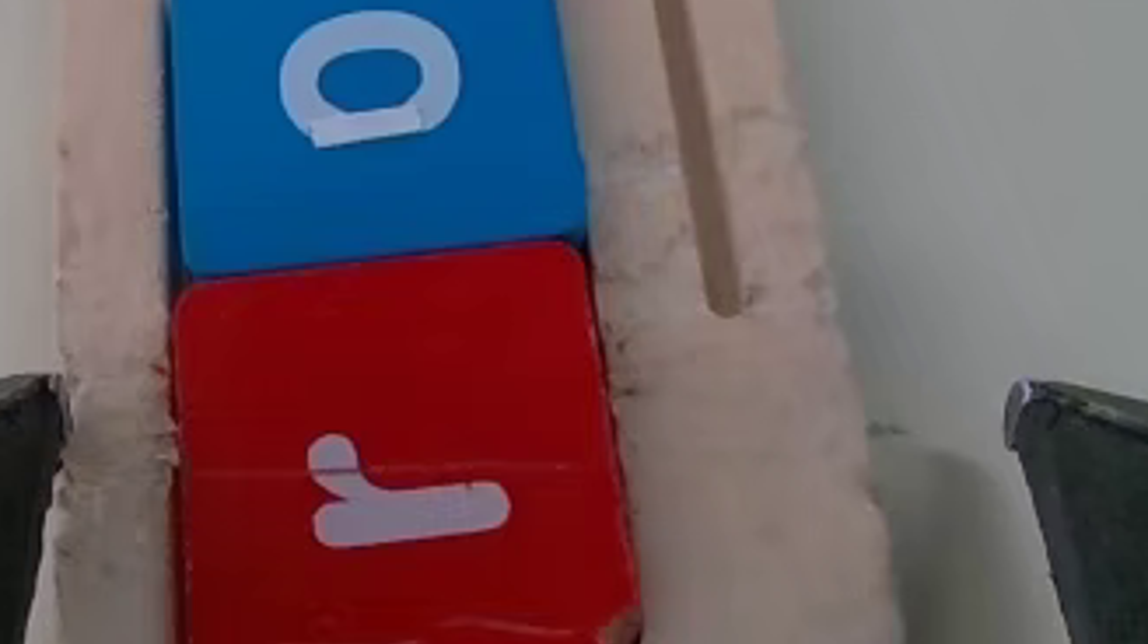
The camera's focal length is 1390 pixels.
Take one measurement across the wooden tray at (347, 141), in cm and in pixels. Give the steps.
Actual size ≈ 6.0 cm
Edges: (61, 141), (799, 141)
Size in pixels = 799 - 61 = 738 px
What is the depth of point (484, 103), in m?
0.108
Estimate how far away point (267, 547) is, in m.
0.097
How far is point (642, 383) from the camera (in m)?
0.104
